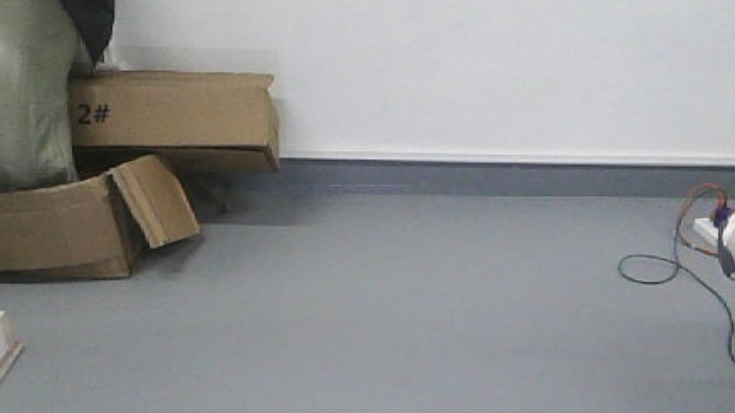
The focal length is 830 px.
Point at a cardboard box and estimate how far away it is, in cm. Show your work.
Location: (205, 121)
Opposite edges: (172, 162), (174, 72)
Size in pixels = √((174 − 172)² + (162 − 72)²) = 90 px
Real size ≈ 25.3 cm
Distance = focal length × real size ÷ size in pixels = 830 × 25.3 ÷ 90 = 233.3 cm
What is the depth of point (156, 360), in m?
1.790
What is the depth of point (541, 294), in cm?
206.1
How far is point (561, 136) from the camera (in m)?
2.466
